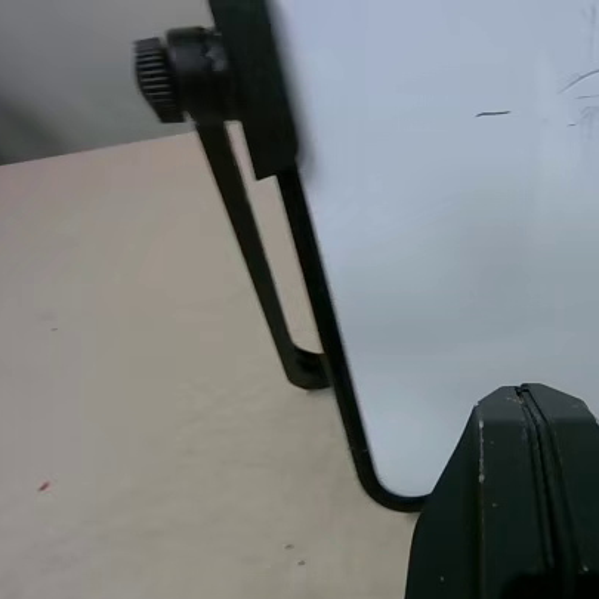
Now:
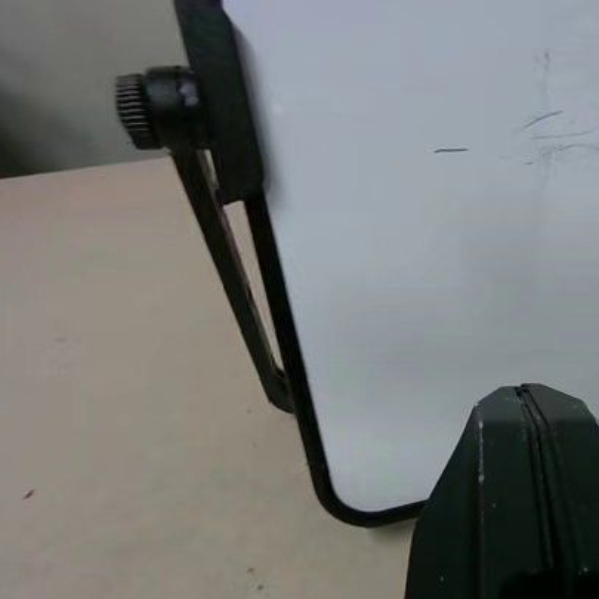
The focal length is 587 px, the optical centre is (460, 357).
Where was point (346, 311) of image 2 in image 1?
[386, 288]
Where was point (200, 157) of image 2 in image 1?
[229, 130]
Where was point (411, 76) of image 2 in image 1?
[450, 34]
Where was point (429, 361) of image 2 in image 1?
[471, 337]
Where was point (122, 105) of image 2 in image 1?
[142, 73]
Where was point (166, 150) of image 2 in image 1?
[191, 122]
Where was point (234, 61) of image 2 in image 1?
[264, 21]
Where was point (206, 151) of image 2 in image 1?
[236, 123]
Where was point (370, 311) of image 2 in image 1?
[411, 287]
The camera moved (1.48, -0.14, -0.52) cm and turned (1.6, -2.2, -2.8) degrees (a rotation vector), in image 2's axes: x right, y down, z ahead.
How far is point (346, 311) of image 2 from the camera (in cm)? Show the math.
In image 1: (386, 288)
Lens distortion: small
With the camera's turn undone = (386, 288) rotated by (-1.6, 2.2, 2.8) degrees = (412, 302)
Disparity in x = 412 - 346 = 66 px
Pixels from centre = 412 - 460 = -48 px
Depth = (focal length × move right - pixels from centre × move ahead) / disparity = (587 × 1.48 - (-48) × (-0.52)) / 66 = (868.76 - 24.96) / 66 = 843.8 / 66 = 12.8 cm
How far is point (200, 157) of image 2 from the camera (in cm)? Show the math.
In image 1: (229, 130)
Lens distortion: small
With the camera's turn undone = (229, 130) rotated by (-1.6, 2.2, 2.8) degrees = (268, 141)
Disparity in x = 268 - 200 = 68 px
Pixels from centre = 268 - 460 = -192 px
Depth = (focal length × move right - pixels from centre × move ahead) / disparity = (587 × 1.48 - (-192) × (-0.52)) / 68 = (868.76 - 99.84) / 68 = 768.92 / 68 = 11.3 cm
